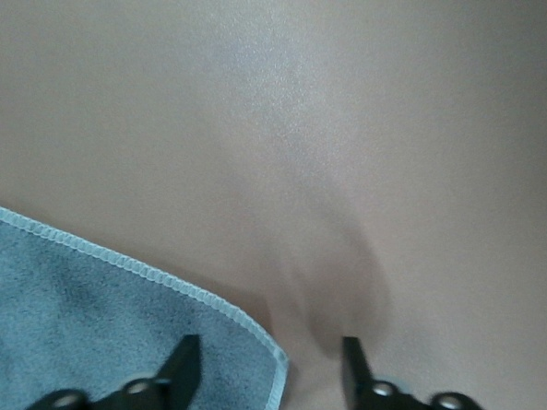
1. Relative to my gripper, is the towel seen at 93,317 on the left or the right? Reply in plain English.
To reach the towel seen at 93,317, the hand has to go left.
